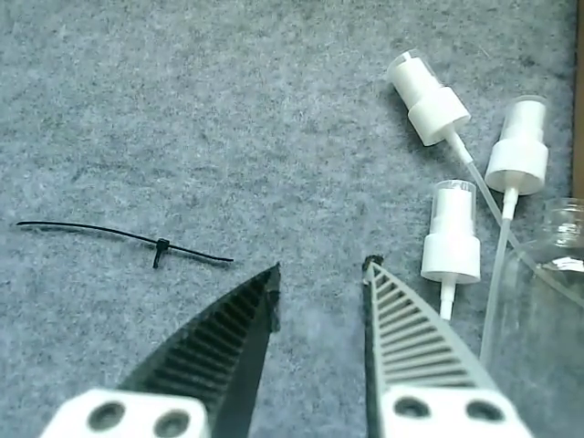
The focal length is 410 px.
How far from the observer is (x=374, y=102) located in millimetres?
206

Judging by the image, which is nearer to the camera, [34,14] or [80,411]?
[80,411]

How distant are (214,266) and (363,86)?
11.6cm

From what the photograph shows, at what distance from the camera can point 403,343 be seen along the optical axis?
95 mm

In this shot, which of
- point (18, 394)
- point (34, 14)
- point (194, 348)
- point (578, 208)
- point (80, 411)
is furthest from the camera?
point (34, 14)

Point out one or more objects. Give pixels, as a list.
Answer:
- thin black plastic cable tie (162,245)

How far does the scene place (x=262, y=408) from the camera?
0.173m

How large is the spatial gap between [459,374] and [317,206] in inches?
4.65

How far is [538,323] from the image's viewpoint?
0.563 feet

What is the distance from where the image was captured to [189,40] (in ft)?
0.743

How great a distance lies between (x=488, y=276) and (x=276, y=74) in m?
0.141

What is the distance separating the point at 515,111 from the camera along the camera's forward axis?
18.4cm

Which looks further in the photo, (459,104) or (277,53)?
(277,53)

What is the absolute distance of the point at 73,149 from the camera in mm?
215

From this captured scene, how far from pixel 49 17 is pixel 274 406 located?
0.809 ft

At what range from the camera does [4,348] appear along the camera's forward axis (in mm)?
190

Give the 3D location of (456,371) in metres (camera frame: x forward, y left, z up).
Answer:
(0.084, -0.034, -0.031)

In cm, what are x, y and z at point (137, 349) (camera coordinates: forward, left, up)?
(18.4, 6.9, -5.8)
